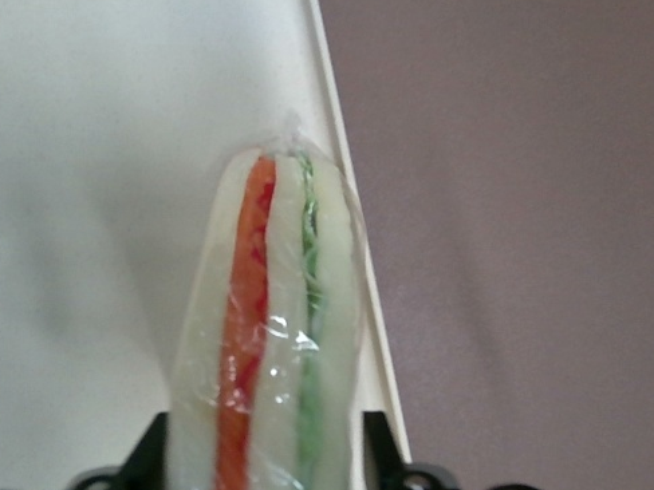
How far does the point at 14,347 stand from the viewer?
0.204 m

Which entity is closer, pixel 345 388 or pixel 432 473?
pixel 432 473

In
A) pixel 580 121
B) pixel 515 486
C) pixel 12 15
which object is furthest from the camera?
pixel 580 121

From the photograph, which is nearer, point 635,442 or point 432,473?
point 432,473

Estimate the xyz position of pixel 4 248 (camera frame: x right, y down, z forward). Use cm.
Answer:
(-13.1, 0.1, 20.4)

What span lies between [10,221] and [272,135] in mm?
112

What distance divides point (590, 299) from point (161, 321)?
187mm

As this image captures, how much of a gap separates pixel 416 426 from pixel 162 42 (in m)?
0.195

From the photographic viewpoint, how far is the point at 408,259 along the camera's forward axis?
22.4 centimetres

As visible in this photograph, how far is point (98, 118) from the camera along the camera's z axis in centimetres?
20.7

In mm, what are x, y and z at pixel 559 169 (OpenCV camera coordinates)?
(102, -33, 230)

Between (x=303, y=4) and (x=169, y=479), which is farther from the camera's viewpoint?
(x=303, y=4)

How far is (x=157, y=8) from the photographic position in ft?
0.685

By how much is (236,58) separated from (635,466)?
0.253 metres

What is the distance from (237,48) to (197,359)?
13.3 cm

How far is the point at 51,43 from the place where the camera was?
8.05 inches

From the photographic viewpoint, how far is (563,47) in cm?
22.9

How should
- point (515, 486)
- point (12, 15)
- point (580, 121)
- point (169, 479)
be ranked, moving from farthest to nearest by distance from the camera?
point (580, 121) → point (12, 15) → point (169, 479) → point (515, 486)

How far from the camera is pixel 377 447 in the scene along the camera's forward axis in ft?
0.400

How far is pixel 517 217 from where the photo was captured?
9.00 inches

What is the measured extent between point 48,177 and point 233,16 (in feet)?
0.329

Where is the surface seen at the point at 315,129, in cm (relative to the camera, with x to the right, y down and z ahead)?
(-0.5, -4.8, 21.6)

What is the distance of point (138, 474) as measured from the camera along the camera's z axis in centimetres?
11.2
